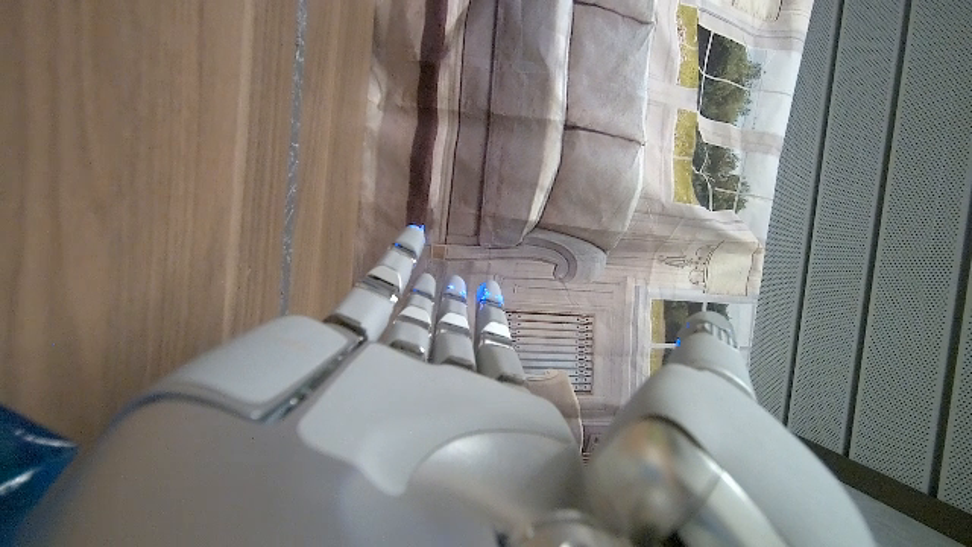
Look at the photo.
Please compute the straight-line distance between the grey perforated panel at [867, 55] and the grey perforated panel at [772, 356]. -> It's about 99.1 centimetres.
